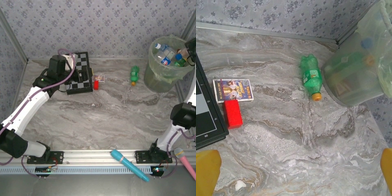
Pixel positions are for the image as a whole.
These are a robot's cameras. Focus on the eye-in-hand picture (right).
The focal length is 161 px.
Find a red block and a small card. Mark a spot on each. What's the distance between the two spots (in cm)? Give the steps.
Red block: pixel (232, 113), depth ≈ 35.2 cm
Small card: pixel (232, 89), depth ≈ 38.7 cm
Difference in the image plane ≈ 5.6 cm
Depth difference = 38.7 − 35.2 = 3.5 cm
Total distance = √(difference in the image plane² + depth difference²) = √(5.6² + 3.5²) = 6.6 cm
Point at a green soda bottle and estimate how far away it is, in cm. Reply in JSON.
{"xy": [311, 77], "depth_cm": 50.6}
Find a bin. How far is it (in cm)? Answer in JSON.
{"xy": [356, 81], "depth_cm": 49.7}
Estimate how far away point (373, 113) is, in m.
0.772
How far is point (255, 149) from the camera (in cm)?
37.5
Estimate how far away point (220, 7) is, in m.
0.444
